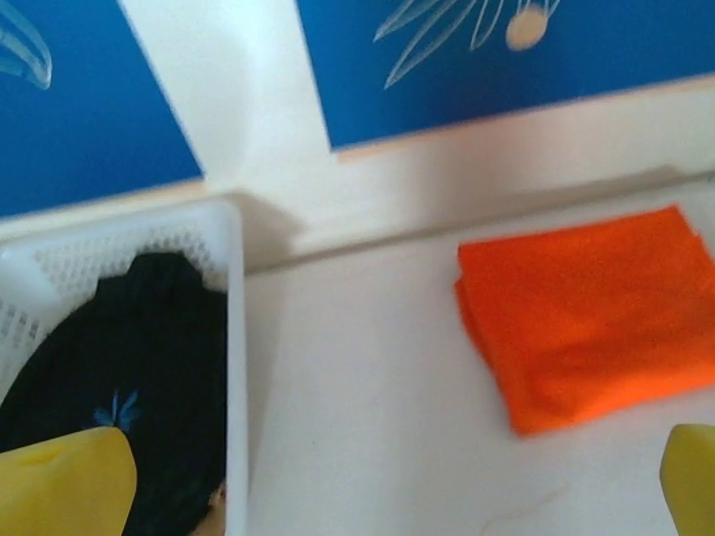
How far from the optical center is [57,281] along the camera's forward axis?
55.8cm

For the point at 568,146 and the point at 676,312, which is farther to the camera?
the point at 568,146

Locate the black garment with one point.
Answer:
(131, 381)

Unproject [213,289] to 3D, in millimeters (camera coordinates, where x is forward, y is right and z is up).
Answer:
(552, -147, -22)

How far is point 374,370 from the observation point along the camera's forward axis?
1.658ft

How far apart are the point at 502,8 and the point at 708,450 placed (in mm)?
426

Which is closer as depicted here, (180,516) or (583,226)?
(180,516)

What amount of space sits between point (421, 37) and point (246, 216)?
25.3 cm

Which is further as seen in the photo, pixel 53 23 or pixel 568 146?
pixel 568 146

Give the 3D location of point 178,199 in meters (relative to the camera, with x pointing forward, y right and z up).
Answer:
(0.531, -0.176, 0.068)

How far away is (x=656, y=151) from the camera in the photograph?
1.867 feet

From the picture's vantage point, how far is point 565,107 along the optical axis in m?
0.508

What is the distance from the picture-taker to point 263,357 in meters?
0.532

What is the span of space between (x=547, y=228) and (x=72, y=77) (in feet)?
1.561

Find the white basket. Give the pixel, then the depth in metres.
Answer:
(231, 340), 0.422 metres

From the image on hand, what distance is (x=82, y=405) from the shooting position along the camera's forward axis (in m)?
0.459

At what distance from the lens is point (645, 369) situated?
43.0 centimetres

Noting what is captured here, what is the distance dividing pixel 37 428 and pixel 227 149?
285 mm

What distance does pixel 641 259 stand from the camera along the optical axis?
50.2cm
